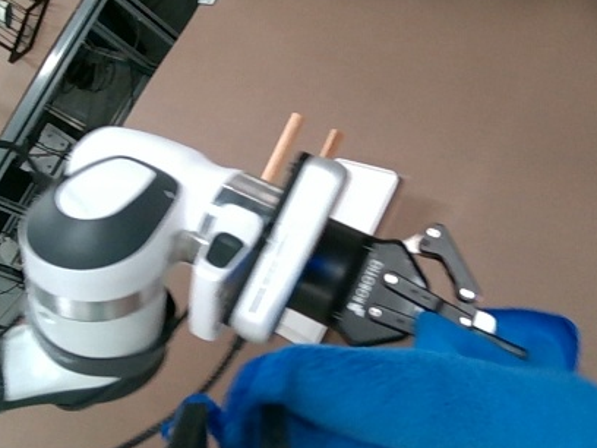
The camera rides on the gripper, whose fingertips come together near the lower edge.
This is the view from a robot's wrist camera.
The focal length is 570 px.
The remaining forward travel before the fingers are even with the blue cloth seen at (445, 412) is 0.8 cm.
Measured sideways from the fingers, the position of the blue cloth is 6.4 cm to the right.
